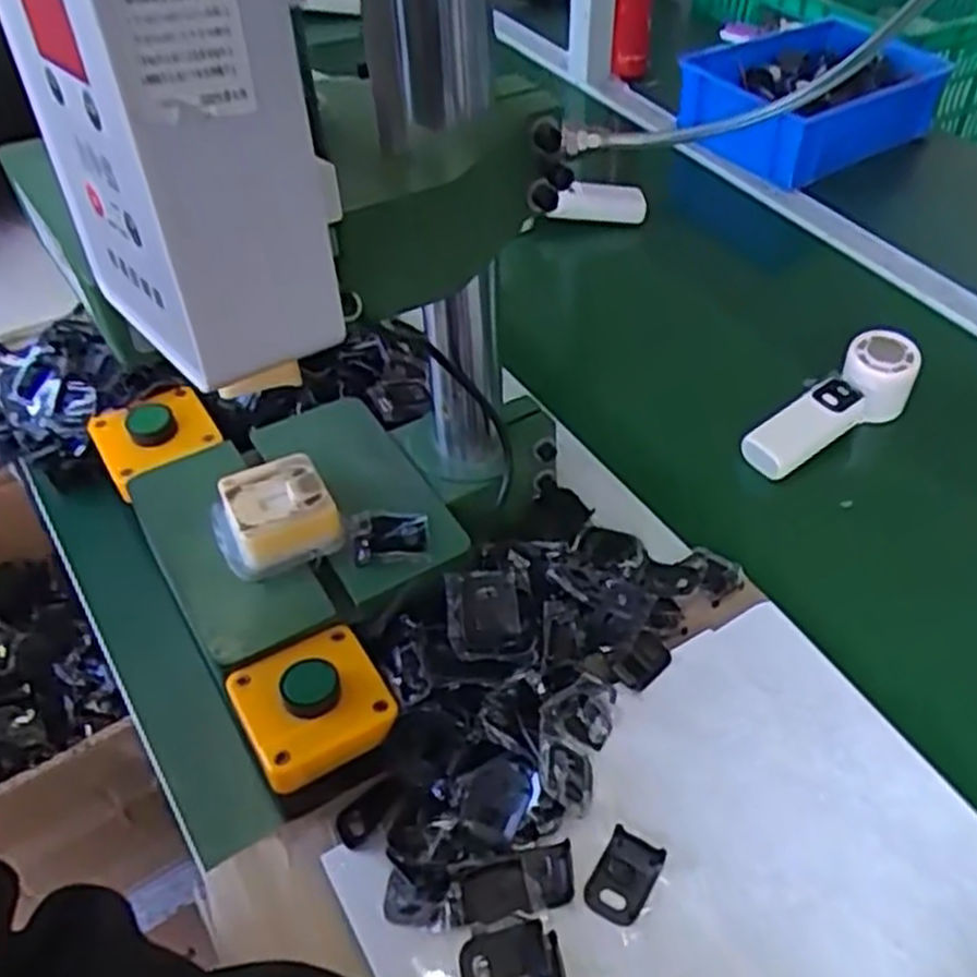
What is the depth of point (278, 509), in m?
0.491
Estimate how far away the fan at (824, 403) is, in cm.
69.3
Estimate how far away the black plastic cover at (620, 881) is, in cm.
43.5
